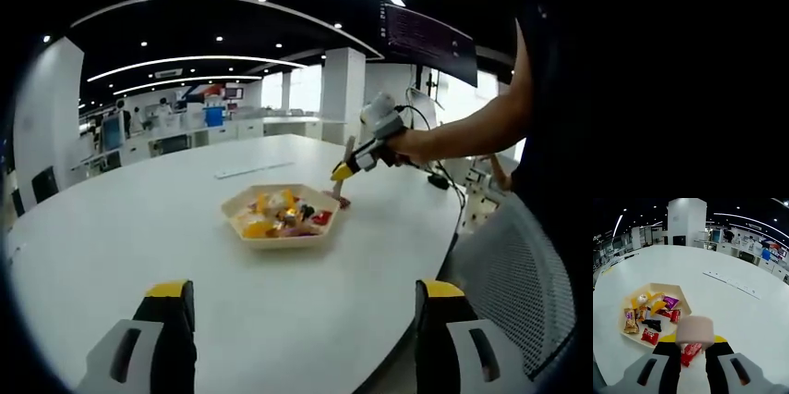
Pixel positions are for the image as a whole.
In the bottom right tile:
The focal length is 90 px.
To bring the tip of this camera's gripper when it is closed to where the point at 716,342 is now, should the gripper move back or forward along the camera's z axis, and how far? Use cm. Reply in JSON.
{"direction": "back", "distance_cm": 4.9}

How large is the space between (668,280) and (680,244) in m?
2.601

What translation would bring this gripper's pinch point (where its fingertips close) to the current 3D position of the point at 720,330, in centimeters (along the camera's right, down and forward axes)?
(5.6, 2.8, 6.6)

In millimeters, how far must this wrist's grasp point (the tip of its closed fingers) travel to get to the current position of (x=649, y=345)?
104

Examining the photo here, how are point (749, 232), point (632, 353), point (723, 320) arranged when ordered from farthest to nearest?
point (749, 232) → point (723, 320) → point (632, 353)

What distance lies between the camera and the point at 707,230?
5350 mm

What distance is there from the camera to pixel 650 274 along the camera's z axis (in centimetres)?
41.4

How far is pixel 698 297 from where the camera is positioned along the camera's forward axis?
0.934 ft

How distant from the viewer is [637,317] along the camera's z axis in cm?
19.1

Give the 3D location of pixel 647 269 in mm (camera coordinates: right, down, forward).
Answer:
(-267, -164, 466)

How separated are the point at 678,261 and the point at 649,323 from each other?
1.545 ft

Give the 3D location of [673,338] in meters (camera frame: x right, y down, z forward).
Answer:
(-0.020, 0.048, 0.087)

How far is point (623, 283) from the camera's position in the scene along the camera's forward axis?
0.352 m

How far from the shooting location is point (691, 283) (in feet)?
1.136

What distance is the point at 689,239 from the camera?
2432 millimetres

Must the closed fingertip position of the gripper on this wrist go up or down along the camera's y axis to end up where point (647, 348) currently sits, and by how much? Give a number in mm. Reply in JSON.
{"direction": "down", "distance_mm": 60}

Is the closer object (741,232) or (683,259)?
(683,259)

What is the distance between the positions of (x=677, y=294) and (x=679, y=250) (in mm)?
808

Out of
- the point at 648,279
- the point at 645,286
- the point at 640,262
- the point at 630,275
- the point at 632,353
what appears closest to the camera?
the point at 632,353

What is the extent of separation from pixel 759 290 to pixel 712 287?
251 mm

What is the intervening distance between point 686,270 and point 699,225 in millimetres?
3139

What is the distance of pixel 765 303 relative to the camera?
26.0 cm

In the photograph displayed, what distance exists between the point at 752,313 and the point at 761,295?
15.9 centimetres

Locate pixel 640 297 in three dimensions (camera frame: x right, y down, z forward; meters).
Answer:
(-0.156, 0.003, 0.235)

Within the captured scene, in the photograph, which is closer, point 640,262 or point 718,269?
point 718,269

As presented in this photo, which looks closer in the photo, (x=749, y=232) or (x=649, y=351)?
(x=649, y=351)

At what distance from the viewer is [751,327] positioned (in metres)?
0.190
